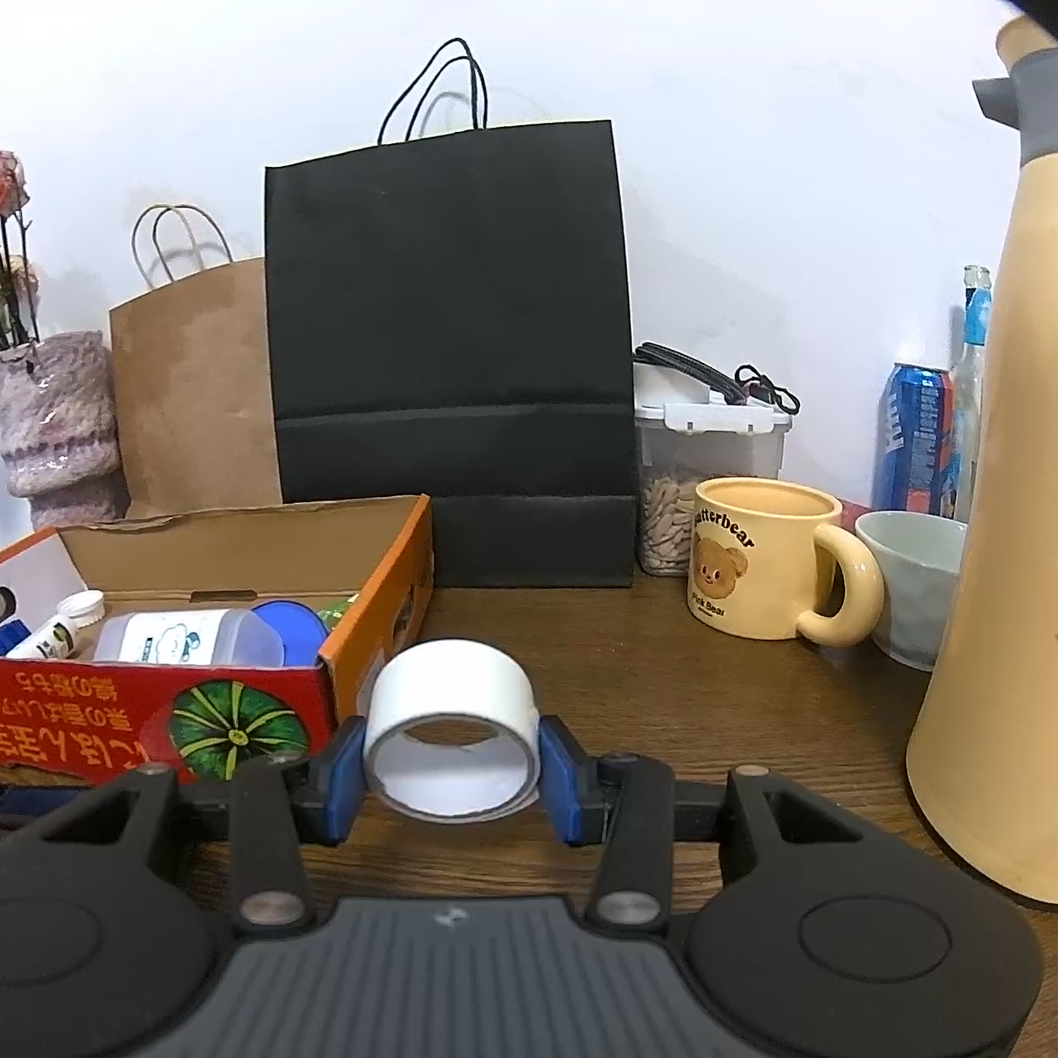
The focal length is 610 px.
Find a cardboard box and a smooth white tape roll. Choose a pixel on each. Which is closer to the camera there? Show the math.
Cardboard box: at (92, 721), depth ≈ 21.6 cm
Smooth white tape roll: at (444, 677), depth ≈ 13.3 cm
Compare the depths: 13.3 < 21.6
Closer: smooth white tape roll
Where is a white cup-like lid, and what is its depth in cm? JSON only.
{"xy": [83, 608], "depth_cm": 40.9}
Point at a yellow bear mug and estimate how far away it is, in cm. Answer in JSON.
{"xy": [770, 545], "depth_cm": 30.6}
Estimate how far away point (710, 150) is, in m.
0.380
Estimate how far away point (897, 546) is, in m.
0.318
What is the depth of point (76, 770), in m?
0.233
